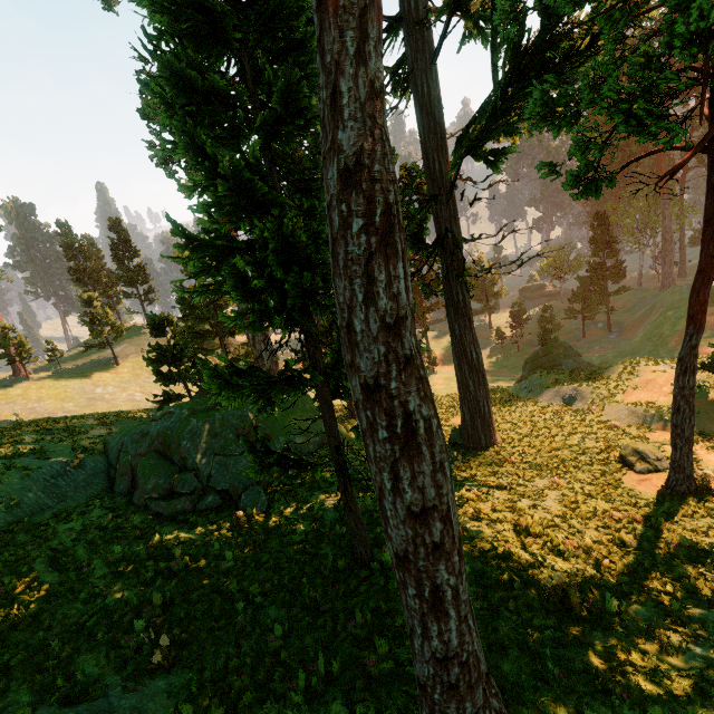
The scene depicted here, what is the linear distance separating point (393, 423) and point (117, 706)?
7375 millimetres

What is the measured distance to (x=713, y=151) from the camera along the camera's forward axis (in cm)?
959

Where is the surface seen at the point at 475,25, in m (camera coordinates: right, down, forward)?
(5.22, -14.57, 15.67)

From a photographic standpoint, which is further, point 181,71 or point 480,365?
point 480,365

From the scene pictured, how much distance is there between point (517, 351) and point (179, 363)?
44712 mm

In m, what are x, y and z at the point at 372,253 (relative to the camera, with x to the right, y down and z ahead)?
(0.15, -0.99, 3.44)

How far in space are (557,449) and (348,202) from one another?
19.3 meters

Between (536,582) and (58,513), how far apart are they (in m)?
16.4

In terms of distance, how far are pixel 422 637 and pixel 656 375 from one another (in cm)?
2518

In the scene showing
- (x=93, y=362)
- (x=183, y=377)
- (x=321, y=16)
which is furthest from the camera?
(x=93, y=362)

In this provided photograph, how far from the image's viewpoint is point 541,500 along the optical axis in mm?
12859

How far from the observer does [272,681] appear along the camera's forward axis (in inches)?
257

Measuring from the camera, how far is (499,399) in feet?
102

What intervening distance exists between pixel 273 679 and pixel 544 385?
28.5m

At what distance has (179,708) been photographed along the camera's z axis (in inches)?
242

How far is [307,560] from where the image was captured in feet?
33.1

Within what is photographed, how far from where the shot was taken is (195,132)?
5.96 meters

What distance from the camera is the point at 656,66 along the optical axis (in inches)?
312

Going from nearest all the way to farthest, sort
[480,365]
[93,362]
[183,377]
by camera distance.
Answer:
[480,365], [183,377], [93,362]

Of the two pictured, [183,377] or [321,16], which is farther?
[183,377]

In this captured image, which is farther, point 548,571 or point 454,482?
point 454,482

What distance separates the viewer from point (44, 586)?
9.11m

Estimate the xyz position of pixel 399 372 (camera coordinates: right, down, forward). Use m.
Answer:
(0.45, 0.16, 3.74)
